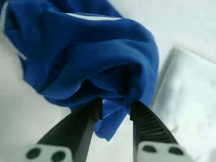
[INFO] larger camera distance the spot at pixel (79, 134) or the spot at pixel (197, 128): spot at pixel (197, 128)
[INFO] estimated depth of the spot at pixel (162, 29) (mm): 200
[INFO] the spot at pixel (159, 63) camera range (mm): 209
